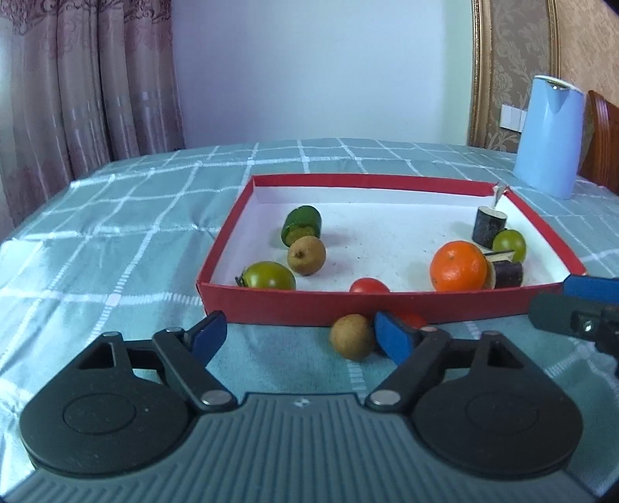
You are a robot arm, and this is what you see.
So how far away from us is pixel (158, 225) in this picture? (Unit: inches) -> 11.6 inches
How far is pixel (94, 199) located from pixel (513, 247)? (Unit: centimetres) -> 55.6 centimetres
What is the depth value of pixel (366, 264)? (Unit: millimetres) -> 230 millimetres
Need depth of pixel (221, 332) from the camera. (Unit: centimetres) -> 13.1 centimetres
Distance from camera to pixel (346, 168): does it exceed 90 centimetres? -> no
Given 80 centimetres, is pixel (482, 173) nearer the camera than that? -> yes
